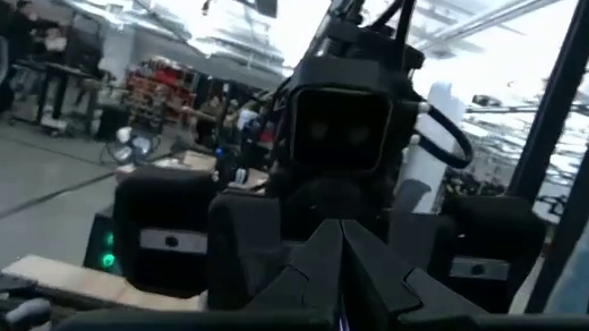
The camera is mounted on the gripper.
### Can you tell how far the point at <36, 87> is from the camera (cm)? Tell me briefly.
About 517 cm.

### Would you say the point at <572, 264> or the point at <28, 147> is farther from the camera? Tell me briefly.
The point at <28, 147> is the farther one.

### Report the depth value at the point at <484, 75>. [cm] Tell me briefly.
The camera is 467 cm from the point at <484, 75>.

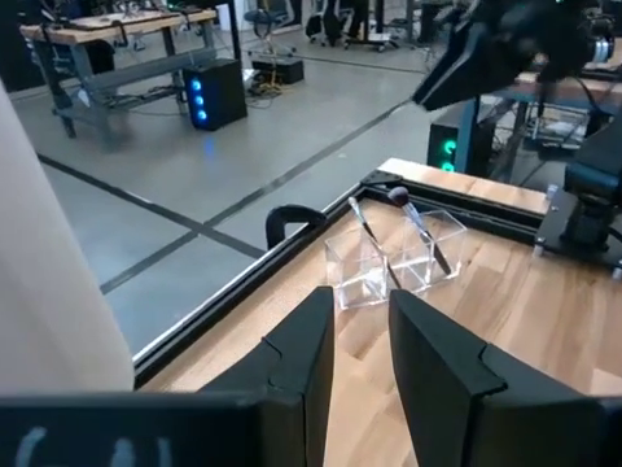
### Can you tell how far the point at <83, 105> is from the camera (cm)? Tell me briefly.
About 347 cm.

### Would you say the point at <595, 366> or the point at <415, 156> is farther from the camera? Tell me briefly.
The point at <415, 156> is the farther one.

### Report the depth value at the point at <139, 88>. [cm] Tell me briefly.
The camera is 418 cm from the point at <139, 88>.

